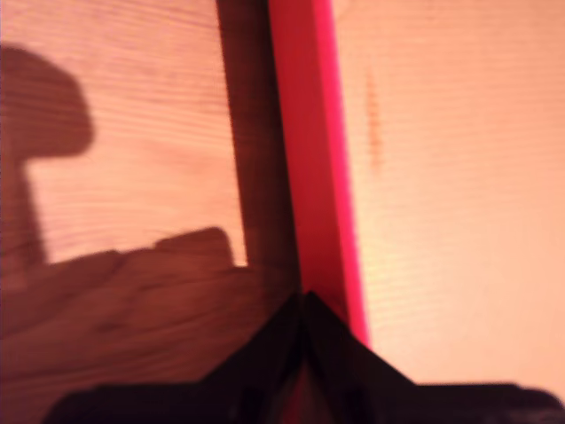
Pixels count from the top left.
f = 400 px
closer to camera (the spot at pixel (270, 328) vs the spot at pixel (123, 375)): The spot at pixel (270, 328)
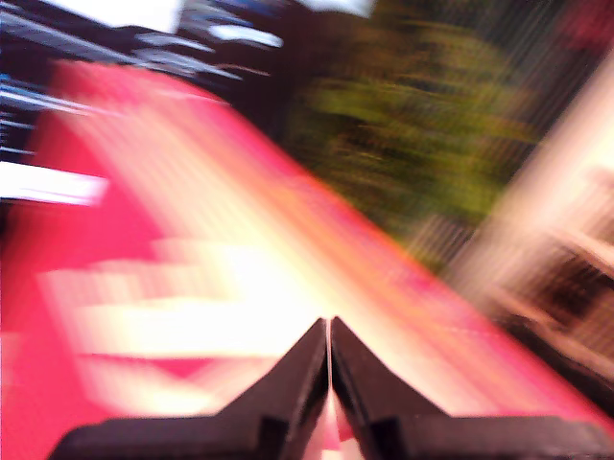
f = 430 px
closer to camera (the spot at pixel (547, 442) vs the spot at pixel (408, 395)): The spot at pixel (547, 442)
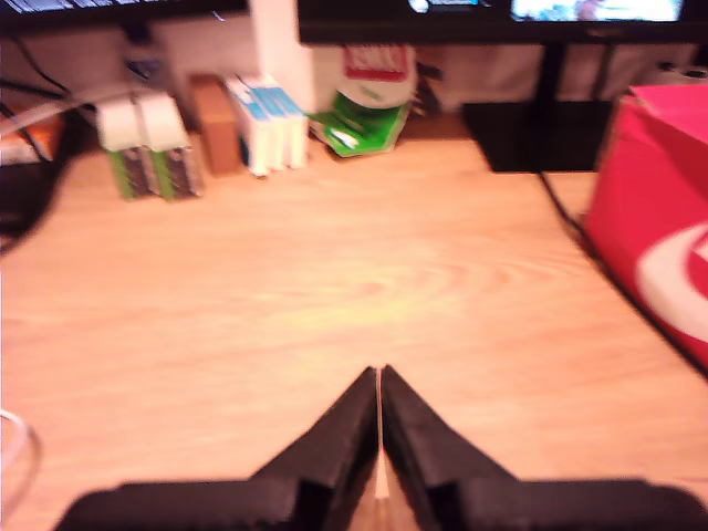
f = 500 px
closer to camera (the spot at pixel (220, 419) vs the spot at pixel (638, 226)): The spot at pixel (220, 419)
